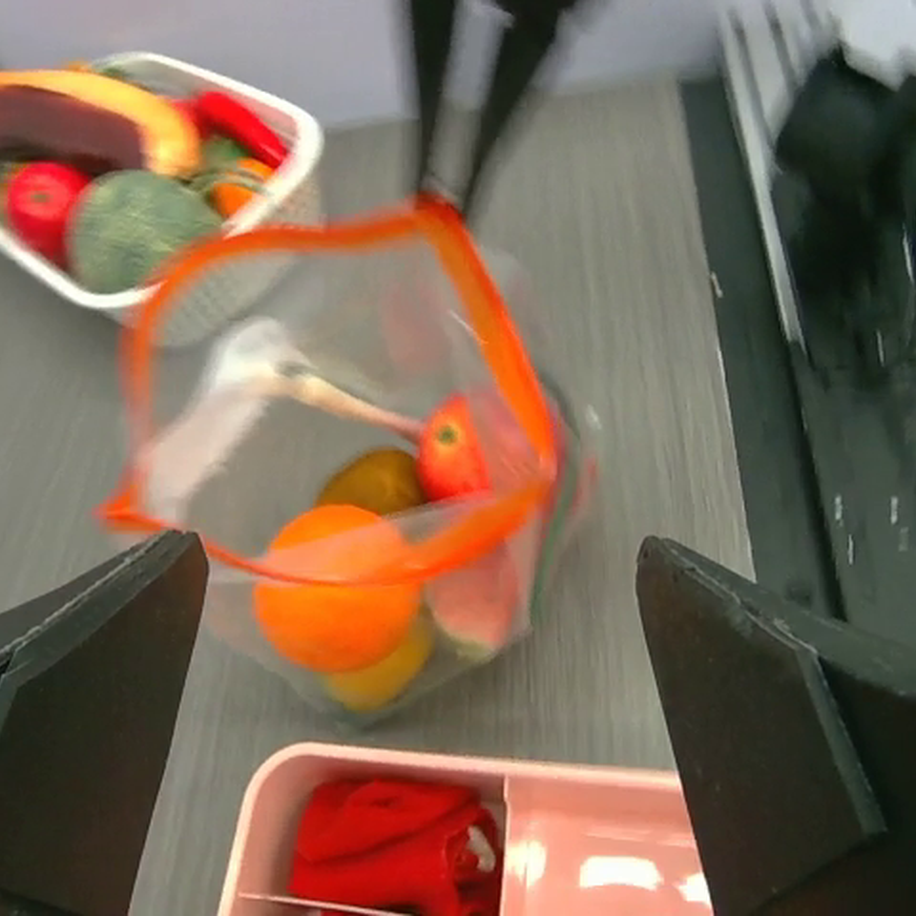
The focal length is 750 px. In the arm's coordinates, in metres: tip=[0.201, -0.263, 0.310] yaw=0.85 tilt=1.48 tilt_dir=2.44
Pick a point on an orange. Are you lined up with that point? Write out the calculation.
Orange: at (327, 628)
Spot straight below the gripper: (552, 770)
Offset right in the picture ≈ -0.083 m
Offset up in the picture ≈ 0.051 m
Picture right, in the arm's axes = (cos(yaw), sin(yaw)) = (cos(0.85), sin(0.85)) = (0.660, 0.751)
Picture up, in the arm's axes = (-sin(yaw), cos(yaw)) = (-0.751, 0.660)
Move = offset right * picture right + offset up * picture up = -0.083 * (0.660, 0.751) + 0.051 * (-0.751, 0.660) = (-0.093, -0.029) m
Goal = tip + move = (0.201, -0.263) + (-0.093, -0.029) = (0.108, -0.292) m
Length of the move = sqrt((-0.093)^2 + (-0.029)^2) = 0.097 m
Lined up (within 0.02 m)? 0.097 >= 0.02, so no
